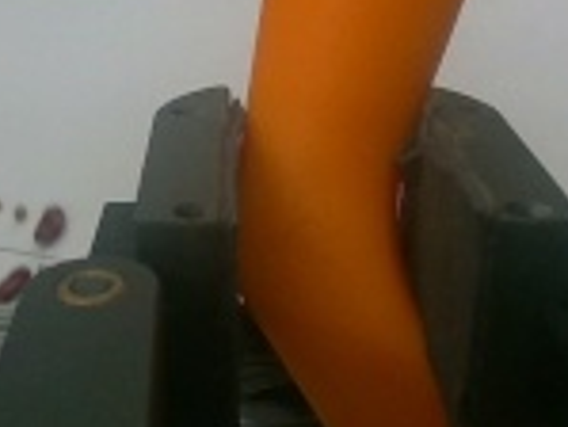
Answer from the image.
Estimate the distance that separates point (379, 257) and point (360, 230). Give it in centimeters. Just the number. 0.4
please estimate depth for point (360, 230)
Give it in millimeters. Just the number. 92
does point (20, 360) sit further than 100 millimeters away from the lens no
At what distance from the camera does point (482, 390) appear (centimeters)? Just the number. 8.2
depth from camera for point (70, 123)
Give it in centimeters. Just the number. 31.8
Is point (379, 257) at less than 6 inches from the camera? yes
